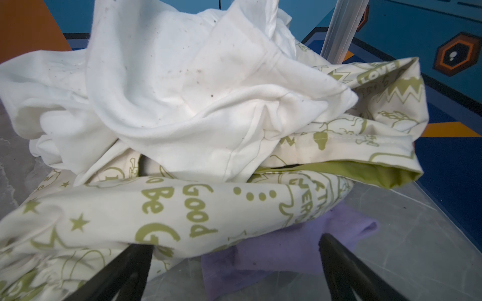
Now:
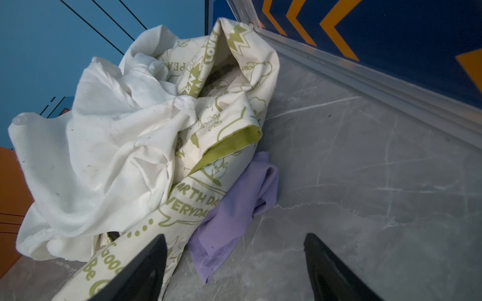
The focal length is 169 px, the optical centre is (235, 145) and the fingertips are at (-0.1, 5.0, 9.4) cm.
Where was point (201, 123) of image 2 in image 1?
[327, 128]
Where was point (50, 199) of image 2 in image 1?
[115, 66]
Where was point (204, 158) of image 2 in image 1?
[327, 165]
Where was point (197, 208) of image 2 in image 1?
[309, 214]
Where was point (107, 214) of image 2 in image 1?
[177, 139]
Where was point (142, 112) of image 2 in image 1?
[314, 72]
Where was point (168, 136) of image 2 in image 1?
[312, 115]
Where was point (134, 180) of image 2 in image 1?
[239, 128]
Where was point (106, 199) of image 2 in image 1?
[201, 123]
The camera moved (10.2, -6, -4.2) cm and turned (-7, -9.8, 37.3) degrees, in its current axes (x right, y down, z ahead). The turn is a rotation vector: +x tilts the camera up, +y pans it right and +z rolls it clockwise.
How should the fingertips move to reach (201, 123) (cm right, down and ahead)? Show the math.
Match in image 1: (327, 128)
Lens distortion: small
Without the rotation = (327, 128) rotated by (7, 9.8, -37.3) degrees = (329, 34)
Parallax in x = 329 − 201 = 128 px
Pixels from centre = 329 − 235 = 94 px
Depth = (focal length × move right − pixels from centre × move ahead) ÷ parallax = (169 × 10.2 − 94 × (-4.2)) ÷ 128 = (1723.8 − (-394.8)) ÷ 128 = 2118.6 ÷ 128 = 16.6 cm
Right of the camera = (x − centre x) × depth ÷ focal length = (201 − 235) × 16.6 ÷ 169 = -3.3 cm
Down from the camera = (y − centre y) × depth ÷ focal length = (123 − 145) × 16.6 ÷ 169 = -2.2 cm
Offset = (right, down, depth) − fingertips = (-3.3, -2.2, 16.6) − (-0.1, 5.0, 9.4) = (-3.2, -7.2, 7.2) cm
Would the fingertips close on that exact spot? no
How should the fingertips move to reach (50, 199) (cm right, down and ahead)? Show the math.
Match in image 1: (115, 66)
Lens distortion: small
Without the rotation = (115, 66) rotated by (7, 9.8, -37.3) degrees = (123, 127)
Parallax in x = 123 − 50 = 73 px
Pixels from centre = 123 − 235 = -112 px
Depth = (focal length × move right − pixels from centre × move ahead) ÷ parallax = (169 × 10.2 − (-112) × (-4.2)) ÷ 73 = (1723.8 − 470.4) ÷ 73 = 1253.4 ÷ 73 = 17.2 cm
Right of the camera ≈ -18.9 cm
Down from the camera ≈ 5.1 cm
Offset = (right, down, depth) − fingertips = (-18.9, 5.1, 17.2) − (-0.1, 5.0, 9.4) = (-18.8, 0.1, 7.8) cm
Would the fingertips close on that exact spot? no
